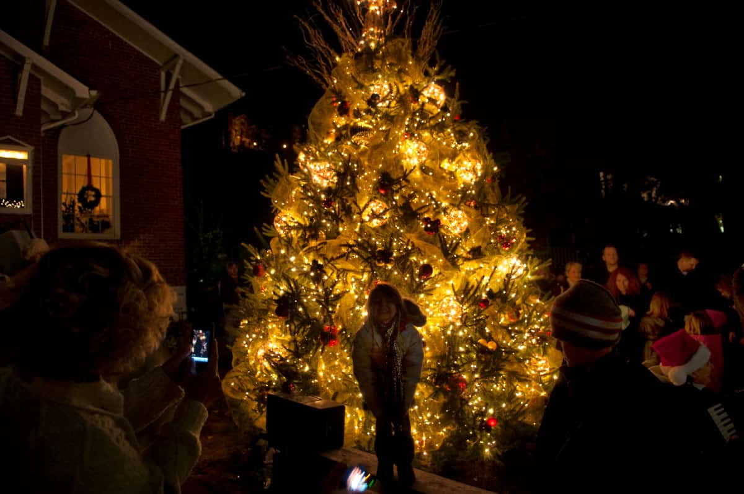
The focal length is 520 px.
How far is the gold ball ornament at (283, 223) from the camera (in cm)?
640.6
